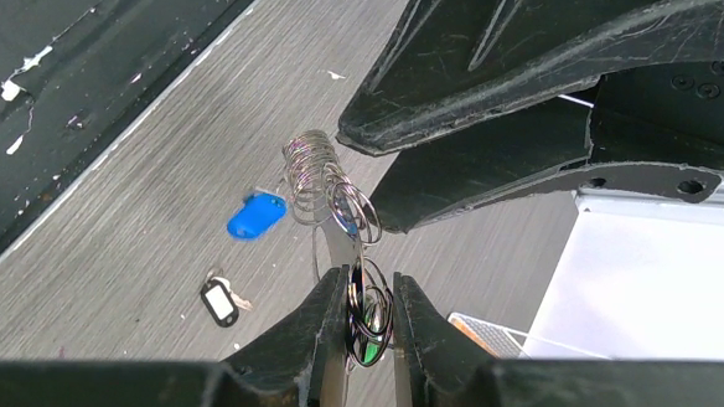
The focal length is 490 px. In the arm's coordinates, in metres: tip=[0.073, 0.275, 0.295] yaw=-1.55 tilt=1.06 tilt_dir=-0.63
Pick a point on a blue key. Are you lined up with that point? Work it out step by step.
Blue key: at (262, 211)
Spot straight below the gripper: (82, 217)
Offset right in the image ≈ 0.143 m
Offset up in the image ≈ -0.003 m
Image right, in the arm's axes = (cos(yaw), sin(yaw)) = (cos(-1.55), sin(-1.55)) = (0.021, -1.000)
Image up, in the arm's axes = (-sin(yaw), cos(yaw)) = (1.000, 0.021)
Move = offset right × image right + offset up × image up = 0.143 × (0.021, -1.000) + (-0.003) × (1.000, 0.021) = (0.000, -0.143) m
Goal = tip + move = (0.073, 0.275) + (0.000, -0.143) = (0.073, 0.132) m
Distance to move = √(0.000² + (-0.143)²) = 0.143 m
Lined up (within 0.02 m)? 0.143 ≥ 0.02, so no
